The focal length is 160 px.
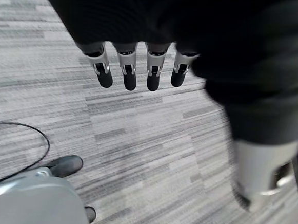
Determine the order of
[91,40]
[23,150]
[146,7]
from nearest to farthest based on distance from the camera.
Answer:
[146,7] < [91,40] < [23,150]

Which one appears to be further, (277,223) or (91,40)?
(277,223)

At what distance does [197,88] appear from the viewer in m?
0.981

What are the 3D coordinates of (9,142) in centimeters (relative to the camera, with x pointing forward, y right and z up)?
(54.2, -47.1, -10.4)

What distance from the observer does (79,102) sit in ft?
2.178

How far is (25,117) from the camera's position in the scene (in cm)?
58.2

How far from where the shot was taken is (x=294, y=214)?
1.207 meters

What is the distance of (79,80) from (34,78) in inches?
6.01

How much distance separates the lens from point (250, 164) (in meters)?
0.103

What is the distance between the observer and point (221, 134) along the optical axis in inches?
39.77

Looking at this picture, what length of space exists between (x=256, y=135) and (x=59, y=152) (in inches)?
26.32

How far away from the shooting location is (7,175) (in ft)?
1.717

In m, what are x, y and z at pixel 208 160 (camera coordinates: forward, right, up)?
(0.931, 0.355, -0.292)

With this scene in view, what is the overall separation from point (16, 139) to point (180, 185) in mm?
737

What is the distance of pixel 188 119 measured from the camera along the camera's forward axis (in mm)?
914

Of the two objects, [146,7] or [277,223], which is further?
[277,223]

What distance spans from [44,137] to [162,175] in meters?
0.540
